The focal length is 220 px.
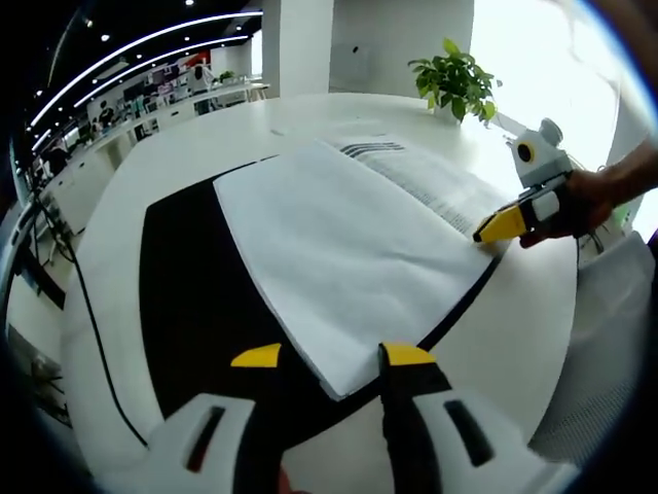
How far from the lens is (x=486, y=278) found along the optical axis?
16.7 centimetres

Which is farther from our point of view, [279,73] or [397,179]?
[279,73]

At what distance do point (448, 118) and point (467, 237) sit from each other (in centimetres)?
76.7

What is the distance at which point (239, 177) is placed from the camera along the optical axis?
26.4cm

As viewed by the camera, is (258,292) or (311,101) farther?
(311,101)

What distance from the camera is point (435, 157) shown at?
0.332 metres

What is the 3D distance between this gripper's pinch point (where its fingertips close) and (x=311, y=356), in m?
0.019

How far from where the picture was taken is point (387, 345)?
109mm

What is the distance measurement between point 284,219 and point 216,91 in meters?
3.093

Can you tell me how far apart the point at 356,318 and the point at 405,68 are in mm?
3047

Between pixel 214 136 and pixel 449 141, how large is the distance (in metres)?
0.594

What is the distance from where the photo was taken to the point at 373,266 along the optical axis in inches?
6.64

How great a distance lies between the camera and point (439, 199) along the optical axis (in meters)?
0.233

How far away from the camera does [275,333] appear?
0.131m

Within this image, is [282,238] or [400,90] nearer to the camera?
[282,238]

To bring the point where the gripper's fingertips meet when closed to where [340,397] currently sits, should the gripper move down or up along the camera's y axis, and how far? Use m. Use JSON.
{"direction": "down", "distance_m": 0.029}

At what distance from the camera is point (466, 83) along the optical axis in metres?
0.504

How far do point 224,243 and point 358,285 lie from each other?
125mm

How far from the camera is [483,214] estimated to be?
0.716 feet

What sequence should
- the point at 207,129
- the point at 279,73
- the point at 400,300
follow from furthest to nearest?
the point at 279,73 → the point at 207,129 → the point at 400,300

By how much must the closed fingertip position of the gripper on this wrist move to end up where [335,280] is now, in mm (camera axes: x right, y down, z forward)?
(-1, -34, 44)

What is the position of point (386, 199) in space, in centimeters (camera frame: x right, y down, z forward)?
(5.9, -5.3, 22.7)

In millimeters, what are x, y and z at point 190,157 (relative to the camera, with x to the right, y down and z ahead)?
(-275, -174, 332)

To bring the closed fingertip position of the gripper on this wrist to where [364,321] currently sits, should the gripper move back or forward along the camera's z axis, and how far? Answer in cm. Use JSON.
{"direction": "forward", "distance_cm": 2.2}

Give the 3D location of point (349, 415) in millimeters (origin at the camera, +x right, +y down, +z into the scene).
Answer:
(10, 97, 98)

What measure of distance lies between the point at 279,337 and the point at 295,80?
2971mm

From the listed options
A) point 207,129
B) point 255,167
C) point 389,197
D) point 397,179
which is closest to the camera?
point 389,197
